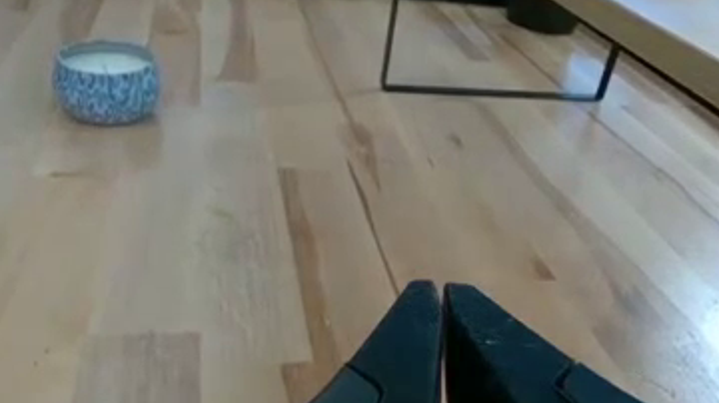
The spot at [226, 162] sits 0.38m from the camera.
The photo places the spot at [528, 264] at a depth of 0.33m.
Measured from the camera, the spot at [534, 192] is 0.40m away.
Between the spot at [392, 144] and the spot at [122, 386], the one more in the foreground is the spot at [122, 386].
The spot at [616, 398] is at a depth of 0.07m.
